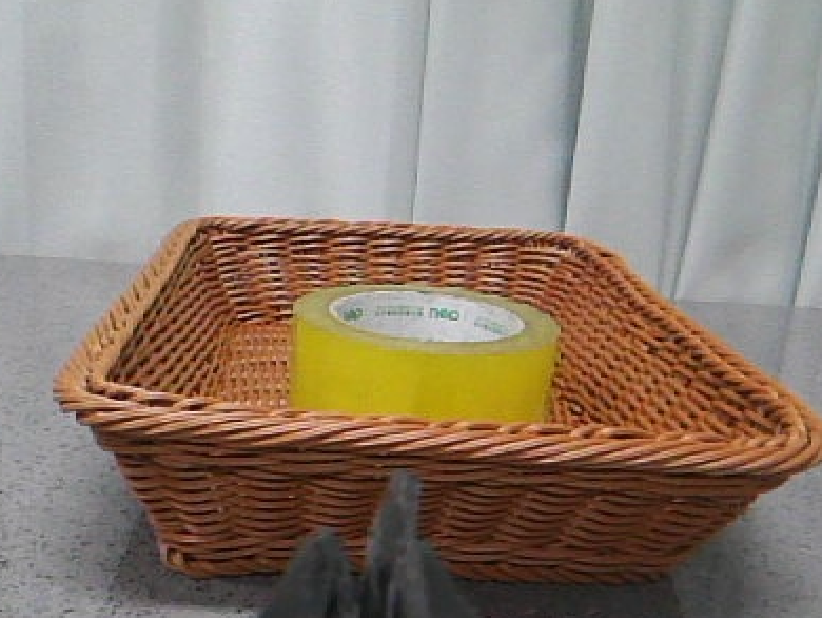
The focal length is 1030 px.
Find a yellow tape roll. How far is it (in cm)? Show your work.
Pixel: (403, 351)
Edge pixels: (295, 342), (552, 360)
Size in pixels = √((552 − 295)² + (360 − 342)²) = 258 px
Real size ≈ 10.1 cm
Distance = focal length × real size ÷ size in pixels = 1030 × 10.1 ÷ 258 = 40.3 cm
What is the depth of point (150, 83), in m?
0.740
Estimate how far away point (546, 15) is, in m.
0.737
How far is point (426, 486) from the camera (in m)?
0.309
